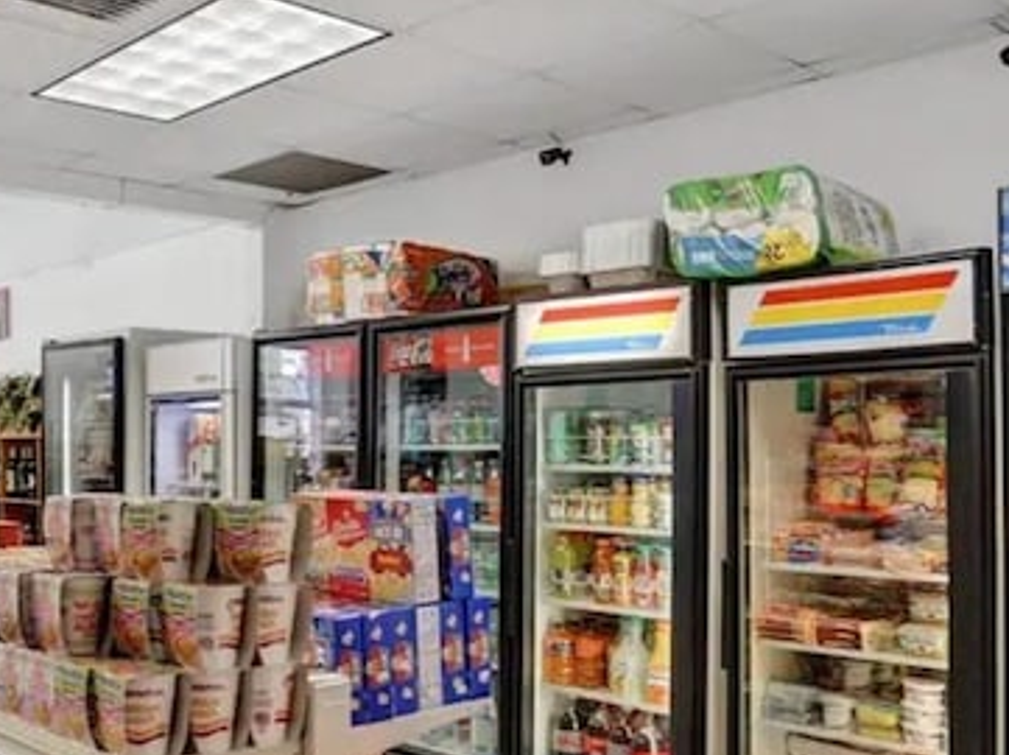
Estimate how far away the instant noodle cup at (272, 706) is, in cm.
207.4
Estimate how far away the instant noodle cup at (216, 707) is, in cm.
200.2
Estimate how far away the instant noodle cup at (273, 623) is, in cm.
207.6
